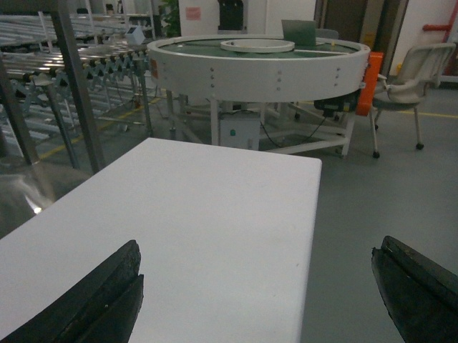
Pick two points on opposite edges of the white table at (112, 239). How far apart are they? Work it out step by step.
Real size ≈ 50.2 cm
Opposite edges: (5, 237), (311, 245)
Size in pixels = √((311 − 5)² + (245 − 237)²) = 306 px
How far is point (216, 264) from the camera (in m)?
0.427
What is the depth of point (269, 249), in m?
0.454
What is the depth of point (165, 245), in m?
0.462
